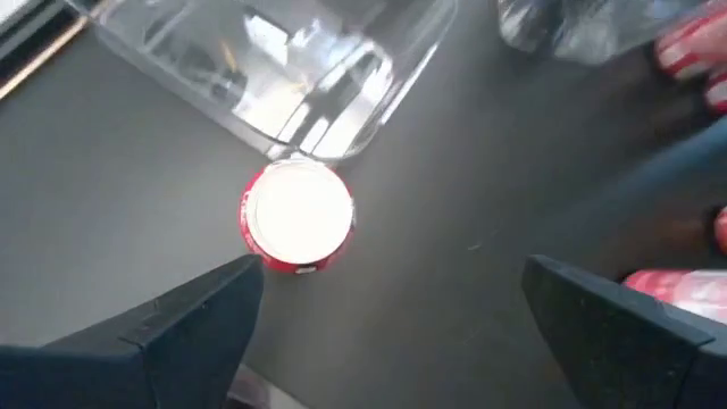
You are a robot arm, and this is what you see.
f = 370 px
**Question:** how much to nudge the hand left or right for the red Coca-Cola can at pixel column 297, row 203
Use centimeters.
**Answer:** 4.6 centimeters to the left.

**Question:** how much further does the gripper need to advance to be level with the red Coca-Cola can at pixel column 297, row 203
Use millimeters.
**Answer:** 84 millimeters.

